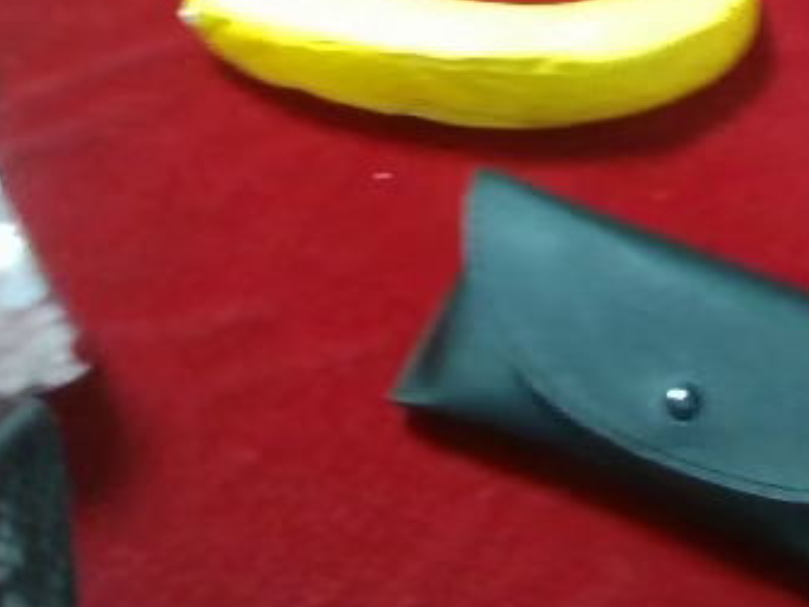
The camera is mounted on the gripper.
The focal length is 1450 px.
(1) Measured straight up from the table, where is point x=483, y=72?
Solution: Its height is 0.029 metres.
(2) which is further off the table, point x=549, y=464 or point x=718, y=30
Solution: Point x=718, y=30 is higher.
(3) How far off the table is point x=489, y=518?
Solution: It's 0.000 metres up.
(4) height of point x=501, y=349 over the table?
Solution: Its height is 0.029 metres.
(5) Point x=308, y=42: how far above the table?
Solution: It's 0.027 metres up.
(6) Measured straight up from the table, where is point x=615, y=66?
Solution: It's 0.028 metres up.
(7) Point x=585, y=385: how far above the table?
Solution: It's 0.033 metres up.
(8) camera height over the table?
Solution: The camera is at 0.368 metres.
